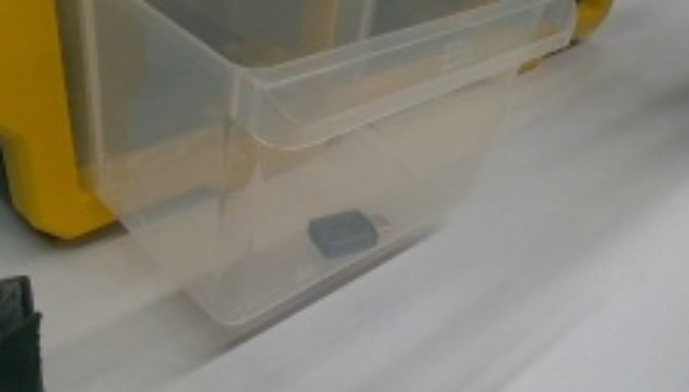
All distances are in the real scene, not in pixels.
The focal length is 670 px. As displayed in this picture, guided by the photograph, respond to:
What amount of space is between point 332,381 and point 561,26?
0.13 metres

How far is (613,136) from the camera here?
36.4 cm

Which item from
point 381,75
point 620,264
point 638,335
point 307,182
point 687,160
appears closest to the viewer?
point 381,75

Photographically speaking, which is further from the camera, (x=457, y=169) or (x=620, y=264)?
(x=620, y=264)

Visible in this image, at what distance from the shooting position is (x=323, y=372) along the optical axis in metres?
0.21

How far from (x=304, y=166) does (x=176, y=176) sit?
3.5 centimetres

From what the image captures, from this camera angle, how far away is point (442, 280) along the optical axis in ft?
0.82

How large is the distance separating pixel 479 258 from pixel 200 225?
0.13m

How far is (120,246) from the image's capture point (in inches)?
9.48

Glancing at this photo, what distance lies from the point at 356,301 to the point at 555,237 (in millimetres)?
98

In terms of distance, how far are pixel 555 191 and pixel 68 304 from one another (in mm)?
216

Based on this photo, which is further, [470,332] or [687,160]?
[687,160]

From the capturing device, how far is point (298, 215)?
182 millimetres

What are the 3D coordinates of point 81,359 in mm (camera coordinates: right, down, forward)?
(-82, 51, 198)

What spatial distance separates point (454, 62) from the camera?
0.570 feet

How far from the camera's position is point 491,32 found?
180 mm

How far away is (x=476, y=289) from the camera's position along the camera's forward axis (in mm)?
250

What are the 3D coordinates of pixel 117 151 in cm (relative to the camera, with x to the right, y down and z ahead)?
(-6.8, -1.3, 19.7)

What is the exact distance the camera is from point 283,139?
0.14 m

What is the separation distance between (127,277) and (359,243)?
0.08 metres

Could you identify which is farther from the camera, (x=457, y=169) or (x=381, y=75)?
(x=457, y=169)

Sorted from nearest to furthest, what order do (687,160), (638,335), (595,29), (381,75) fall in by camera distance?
(381,75)
(638,335)
(687,160)
(595,29)

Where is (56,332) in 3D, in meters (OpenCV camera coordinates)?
(-0.093, 0.044, 0.205)
